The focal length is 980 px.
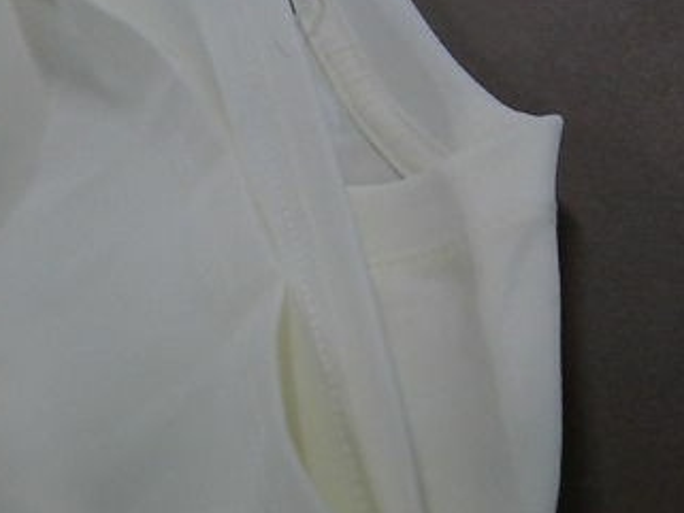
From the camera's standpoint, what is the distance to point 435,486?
209 millimetres

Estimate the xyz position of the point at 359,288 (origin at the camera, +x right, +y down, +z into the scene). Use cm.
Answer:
(0.4, 0.8, 23.3)

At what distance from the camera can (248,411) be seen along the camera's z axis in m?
0.234

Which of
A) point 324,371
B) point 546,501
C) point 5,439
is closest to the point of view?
point 546,501

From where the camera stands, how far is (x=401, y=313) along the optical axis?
9.02 inches

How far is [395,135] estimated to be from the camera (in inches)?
9.77

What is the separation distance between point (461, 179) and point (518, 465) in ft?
0.233

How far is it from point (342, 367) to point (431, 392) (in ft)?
0.071

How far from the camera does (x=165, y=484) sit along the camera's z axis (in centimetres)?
23.4

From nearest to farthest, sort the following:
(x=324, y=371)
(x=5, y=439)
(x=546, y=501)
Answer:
(x=546, y=501) → (x=324, y=371) → (x=5, y=439)

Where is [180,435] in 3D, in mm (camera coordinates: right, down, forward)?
(-39, 43, 238)

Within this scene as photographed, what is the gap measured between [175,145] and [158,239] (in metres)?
0.028

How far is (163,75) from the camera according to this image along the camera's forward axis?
11.16 inches

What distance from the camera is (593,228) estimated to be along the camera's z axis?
224mm

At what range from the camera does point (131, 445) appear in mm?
241

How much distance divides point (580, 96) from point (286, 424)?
10.5 centimetres

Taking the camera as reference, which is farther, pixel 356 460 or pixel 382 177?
pixel 382 177

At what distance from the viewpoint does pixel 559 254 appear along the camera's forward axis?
224mm

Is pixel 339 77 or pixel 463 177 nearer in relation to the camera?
pixel 463 177

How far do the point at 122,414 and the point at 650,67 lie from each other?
0.503ft

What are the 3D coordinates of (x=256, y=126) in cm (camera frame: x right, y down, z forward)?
(-2.2, -3.4, 26.3)

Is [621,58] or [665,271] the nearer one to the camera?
[665,271]

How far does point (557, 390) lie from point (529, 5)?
0.102 metres
